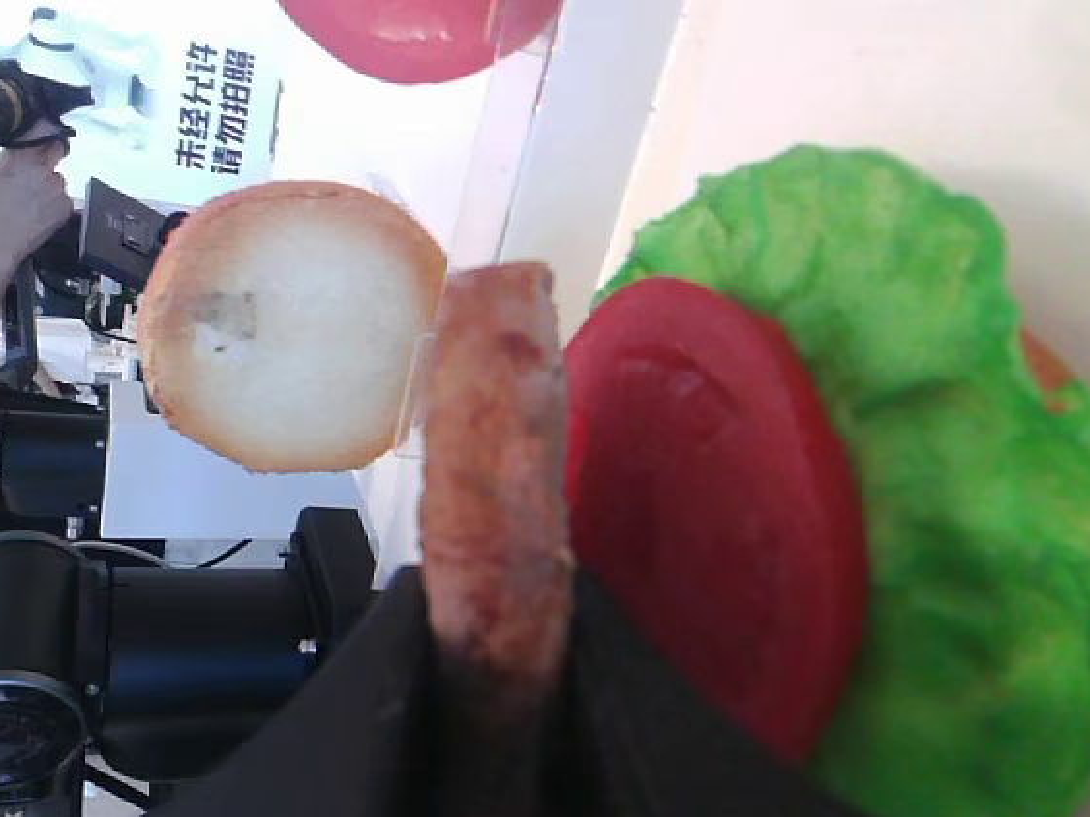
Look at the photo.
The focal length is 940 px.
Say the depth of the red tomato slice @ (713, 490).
It's about 13.9 cm away.
